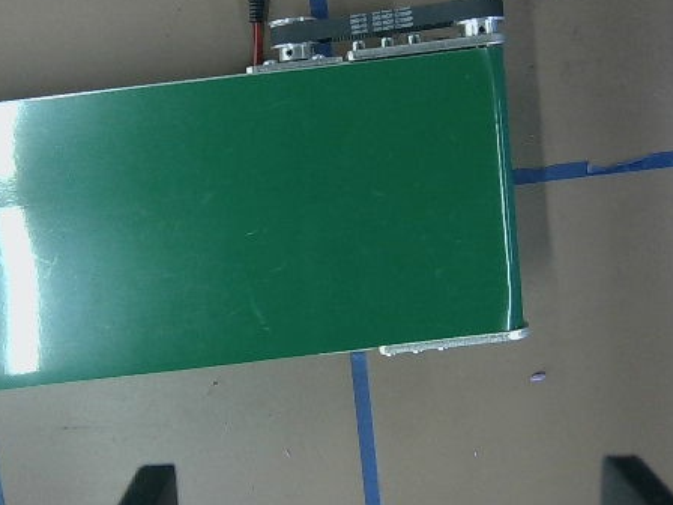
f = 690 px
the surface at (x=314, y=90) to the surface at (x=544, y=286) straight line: 20 cm.
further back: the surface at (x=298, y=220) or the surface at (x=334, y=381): The surface at (x=334, y=381).
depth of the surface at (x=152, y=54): 41 cm.
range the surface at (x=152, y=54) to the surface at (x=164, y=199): 10 cm.
